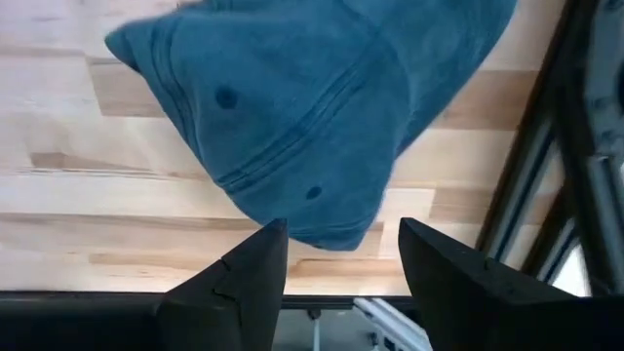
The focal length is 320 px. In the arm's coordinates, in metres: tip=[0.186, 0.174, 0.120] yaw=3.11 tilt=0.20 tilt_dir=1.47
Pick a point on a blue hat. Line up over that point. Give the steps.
Blue hat: at (302, 86)
Going straight down, the gripper lands at: (337, 132)
Gap right in the image ~ -0.019 m
Gap up in the image ~ 0.026 m
Image right, in the arm's axes = (cos(yaw), sin(yaw)) = (cos(3.11), sin(3.11)) = (-1.000, 0.032)
Image up, in the arm's axes = (-sin(yaw), cos(yaw)) = (-0.032, -1.000)
Move = gap right * image right + gap up * image up = -0.019 * (-1.000, 0.032) + 0.026 * (-0.032, -1.000) = (0.018, -0.027) m
Goal = tip + move = (0.186, 0.174) + (0.018, -0.027) = (0.204, 0.147) m
Distance to move = sqrt(0.018**2 + (-0.027)**2) = 0.032 m
Lined up before moving (within 0.02 m)? 0.032 >= 0.02, so no
